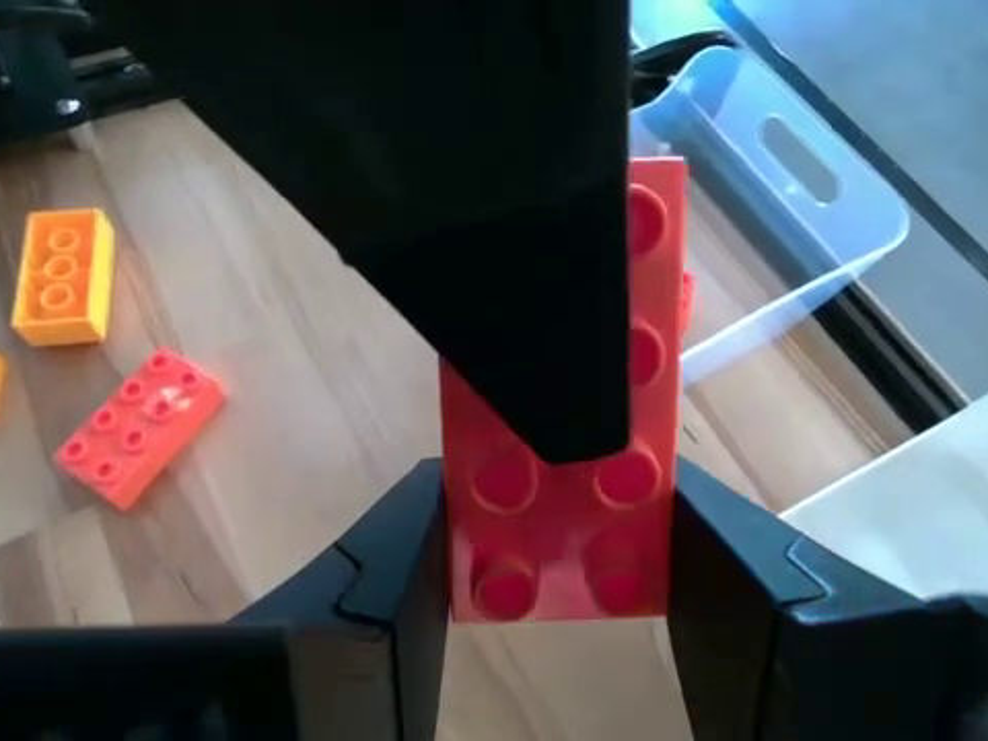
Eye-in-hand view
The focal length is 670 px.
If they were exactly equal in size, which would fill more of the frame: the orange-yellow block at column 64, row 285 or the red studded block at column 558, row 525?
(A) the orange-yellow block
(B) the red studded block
B
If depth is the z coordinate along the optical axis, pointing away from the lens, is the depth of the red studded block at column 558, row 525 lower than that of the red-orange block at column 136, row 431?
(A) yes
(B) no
A
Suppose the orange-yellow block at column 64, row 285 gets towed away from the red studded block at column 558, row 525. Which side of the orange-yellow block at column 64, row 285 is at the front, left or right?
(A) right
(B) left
B
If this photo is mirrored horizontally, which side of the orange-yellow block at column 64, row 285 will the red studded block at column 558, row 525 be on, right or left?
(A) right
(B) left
B
